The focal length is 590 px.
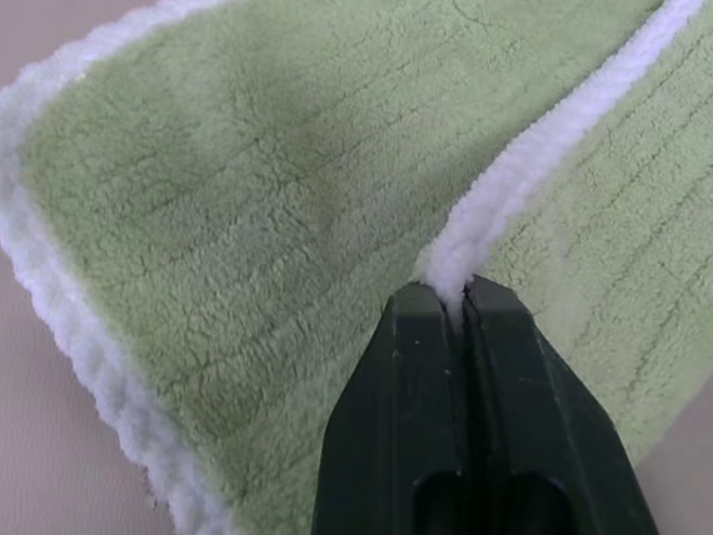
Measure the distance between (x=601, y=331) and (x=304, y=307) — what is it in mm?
55

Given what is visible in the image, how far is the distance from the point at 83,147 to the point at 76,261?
0.023 m

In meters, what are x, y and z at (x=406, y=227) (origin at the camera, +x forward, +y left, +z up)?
(0.113, -0.010, 0.008)

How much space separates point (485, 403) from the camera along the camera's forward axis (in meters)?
0.065

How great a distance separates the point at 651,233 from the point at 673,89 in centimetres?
3.9

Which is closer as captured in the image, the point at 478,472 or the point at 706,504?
the point at 478,472

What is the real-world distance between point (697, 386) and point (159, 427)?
103mm

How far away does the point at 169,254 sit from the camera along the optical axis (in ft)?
0.345

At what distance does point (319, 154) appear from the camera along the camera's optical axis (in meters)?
0.119

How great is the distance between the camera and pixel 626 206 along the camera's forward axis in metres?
0.115

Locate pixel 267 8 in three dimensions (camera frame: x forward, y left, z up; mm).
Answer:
(129, 20, 58)

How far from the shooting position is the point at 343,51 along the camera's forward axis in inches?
5.05

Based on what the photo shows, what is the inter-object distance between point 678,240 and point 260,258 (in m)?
0.083

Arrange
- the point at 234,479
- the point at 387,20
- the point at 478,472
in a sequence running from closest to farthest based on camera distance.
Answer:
the point at 478,472
the point at 234,479
the point at 387,20

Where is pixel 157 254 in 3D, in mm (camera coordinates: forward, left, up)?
(105, 35, 2)

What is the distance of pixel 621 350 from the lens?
10.7 cm

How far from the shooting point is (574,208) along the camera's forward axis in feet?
0.369

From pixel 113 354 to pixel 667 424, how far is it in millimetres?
104

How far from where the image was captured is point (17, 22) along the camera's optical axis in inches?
5.86

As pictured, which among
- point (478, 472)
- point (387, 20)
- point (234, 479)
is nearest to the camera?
point (478, 472)

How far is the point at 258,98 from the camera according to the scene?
120mm

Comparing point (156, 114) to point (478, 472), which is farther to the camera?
point (156, 114)
